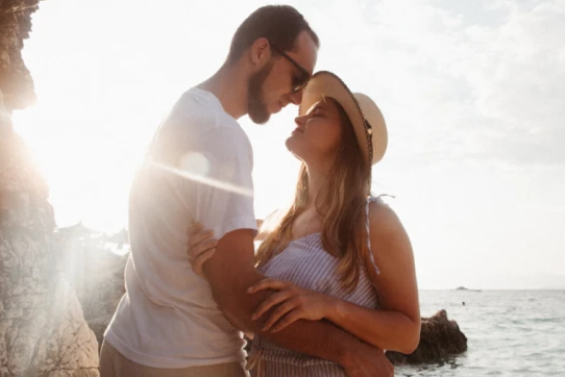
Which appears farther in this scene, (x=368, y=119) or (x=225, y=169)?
(x=368, y=119)

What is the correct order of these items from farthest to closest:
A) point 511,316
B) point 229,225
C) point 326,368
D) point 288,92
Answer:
point 511,316 → point 288,92 → point 326,368 → point 229,225

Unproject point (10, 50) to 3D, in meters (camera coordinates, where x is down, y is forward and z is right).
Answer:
(-0.96, 3.20, -1.88)

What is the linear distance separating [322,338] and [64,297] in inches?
63.1

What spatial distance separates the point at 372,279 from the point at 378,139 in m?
1.17

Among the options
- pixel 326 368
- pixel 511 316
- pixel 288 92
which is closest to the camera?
pixel 326 368

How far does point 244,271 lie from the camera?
200 cm

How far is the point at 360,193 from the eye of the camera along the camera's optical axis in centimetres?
315

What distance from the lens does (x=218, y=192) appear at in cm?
202

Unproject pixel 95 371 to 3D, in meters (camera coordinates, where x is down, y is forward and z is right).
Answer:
(1.12, 2.88, -1.15)

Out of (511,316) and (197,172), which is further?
(511,316)

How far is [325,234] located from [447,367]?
59.0 ft

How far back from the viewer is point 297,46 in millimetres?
2885

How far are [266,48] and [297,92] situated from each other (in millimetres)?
350

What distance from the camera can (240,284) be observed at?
1989mm

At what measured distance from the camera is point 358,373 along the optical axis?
2.33 m

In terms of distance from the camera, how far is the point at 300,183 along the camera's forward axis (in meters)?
3.85

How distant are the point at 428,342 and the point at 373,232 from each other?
65.1 ft

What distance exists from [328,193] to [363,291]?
2.55ft

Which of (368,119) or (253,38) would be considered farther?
(368,119)

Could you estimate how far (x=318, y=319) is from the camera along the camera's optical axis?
2.25 meters

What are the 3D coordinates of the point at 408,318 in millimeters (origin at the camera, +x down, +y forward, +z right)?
(725, 2638, 703)

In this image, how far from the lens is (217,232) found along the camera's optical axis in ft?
6.58
